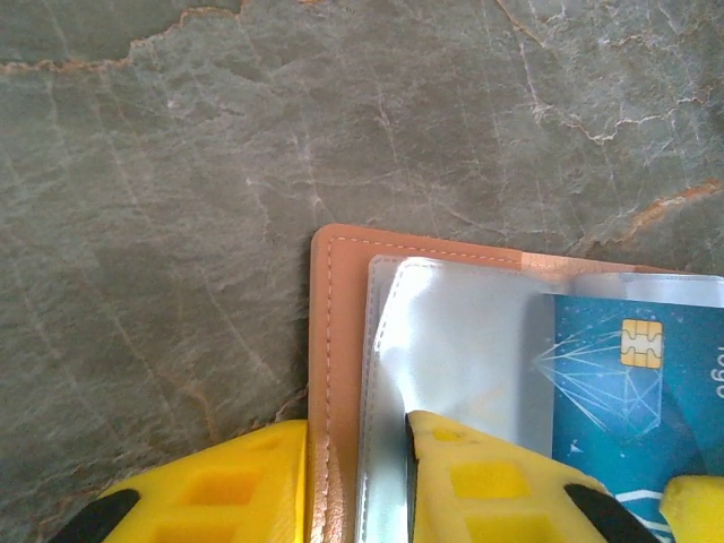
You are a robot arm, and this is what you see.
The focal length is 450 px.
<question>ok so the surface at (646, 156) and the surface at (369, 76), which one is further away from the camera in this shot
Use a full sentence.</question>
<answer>Comparing the surface at (646, 156) with the surface at (369, 76), the object at greater depth is the surface at (646, 156).</answer>
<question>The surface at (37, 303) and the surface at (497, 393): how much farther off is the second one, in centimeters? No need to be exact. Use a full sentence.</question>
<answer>With the surface at (37, 303) set to zero depth, the surface at (497, 393) sits at 3 centimetres.</answer>
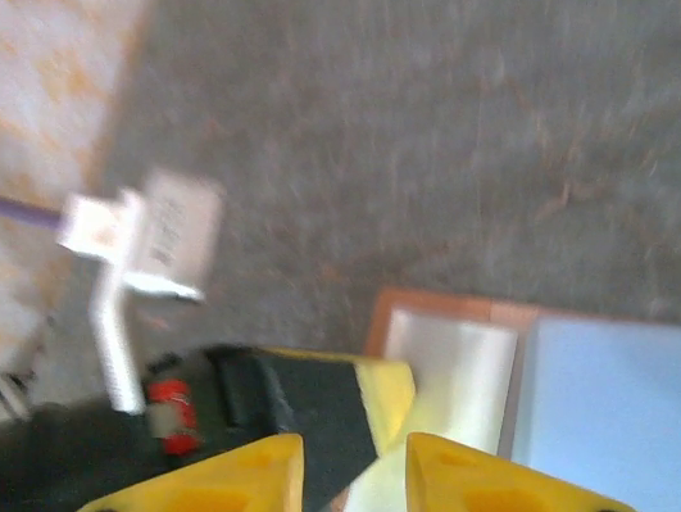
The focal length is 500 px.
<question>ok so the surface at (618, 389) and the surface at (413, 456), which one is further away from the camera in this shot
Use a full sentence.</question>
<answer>Comparing the surface at (618, 389) with the surface at (413, 456), the object at greater depth is the surface at (618, 389).</answer>
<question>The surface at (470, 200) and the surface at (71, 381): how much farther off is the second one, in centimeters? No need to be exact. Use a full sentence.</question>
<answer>With the surface at (470, 200) set to zero depth, the surface at (71, 381) sits at 21 centimetres.</answer>
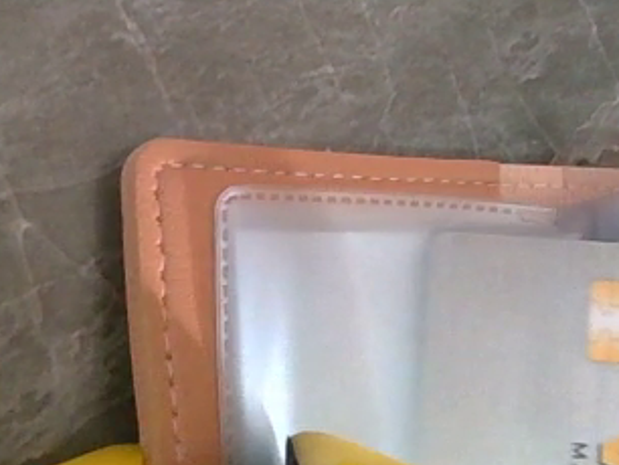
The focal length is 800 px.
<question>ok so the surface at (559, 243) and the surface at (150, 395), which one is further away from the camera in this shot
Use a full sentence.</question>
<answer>Comparing the surface at (559, 243) with the surface at (150, 395), the object at greater depth is the surface at (559, 243).</answer>
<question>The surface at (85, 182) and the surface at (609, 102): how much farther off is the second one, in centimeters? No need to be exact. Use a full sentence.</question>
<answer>With the surface at (85, 182) set to zero depth, the surface at (609, 102) sits at 5 centimetres.</answer>
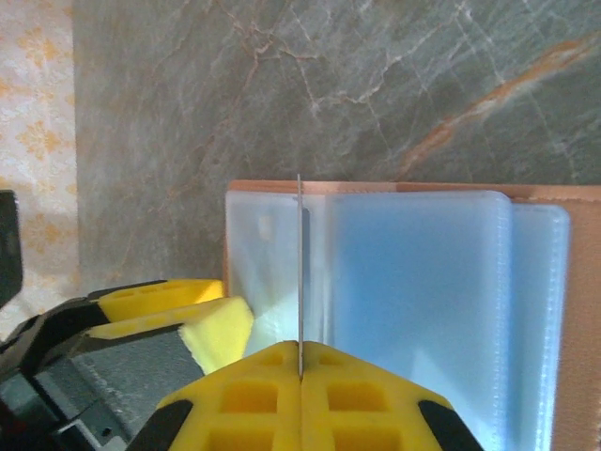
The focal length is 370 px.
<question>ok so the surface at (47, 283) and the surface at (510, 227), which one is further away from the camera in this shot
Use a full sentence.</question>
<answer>Comparing the surface at (47, 283) with the surface at (510, 227), the object at greater depth is the surface at (47, 283).</answer>
